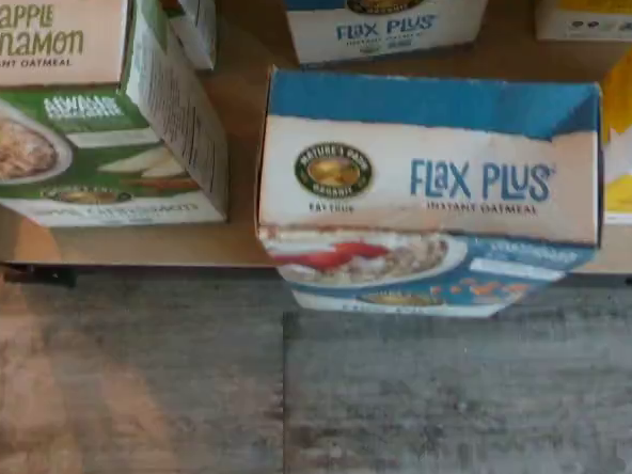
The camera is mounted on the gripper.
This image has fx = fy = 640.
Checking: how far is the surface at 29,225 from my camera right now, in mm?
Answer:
456 millimeters
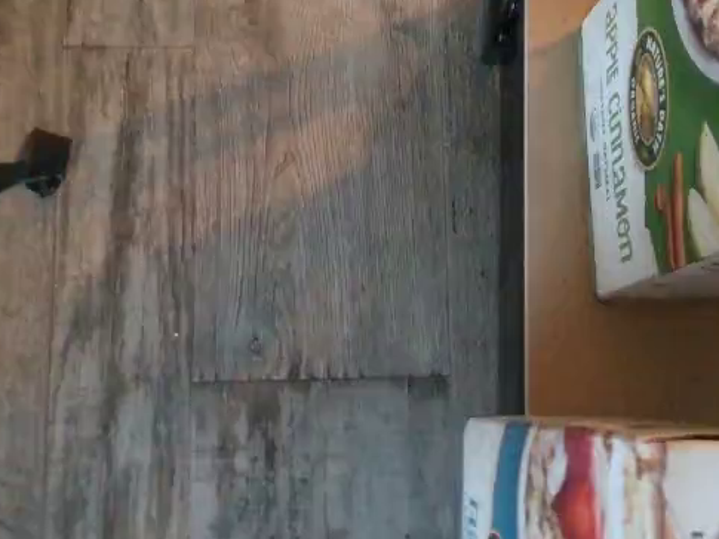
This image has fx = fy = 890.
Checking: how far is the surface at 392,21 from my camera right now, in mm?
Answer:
497 millimeters
